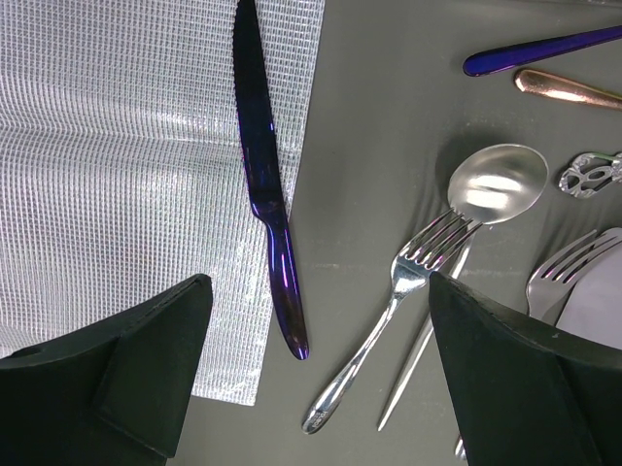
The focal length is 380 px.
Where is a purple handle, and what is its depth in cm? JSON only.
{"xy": [501, 58], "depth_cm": 18.5}
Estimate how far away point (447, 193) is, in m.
0.215
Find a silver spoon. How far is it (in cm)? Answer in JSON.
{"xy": [500, 182], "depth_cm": 19.2}
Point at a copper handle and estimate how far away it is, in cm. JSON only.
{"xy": [532, 82], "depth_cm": 19.3}
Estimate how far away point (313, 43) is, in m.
0.190
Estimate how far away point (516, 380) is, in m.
0.082
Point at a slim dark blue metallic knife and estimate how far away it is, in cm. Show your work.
Position in the image: (258, 138)
Edge pixels: (248, 183), (279, 178)
Apparent span = √((279 − 248)² + (183 − 178)²) = 31 px
Real span ≈ 1.8 cm
Distance = focal length × real span ÷ apparent span = 380 × 1.8 ÷ 31 = 22.1 cm
